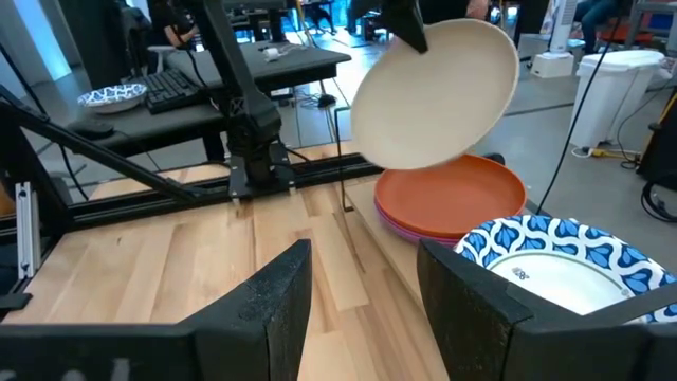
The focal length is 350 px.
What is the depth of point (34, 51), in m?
4.418
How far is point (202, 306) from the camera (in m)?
0.446
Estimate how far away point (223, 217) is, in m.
0.614
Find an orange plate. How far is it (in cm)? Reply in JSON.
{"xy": [455, 197], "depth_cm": 48.5}
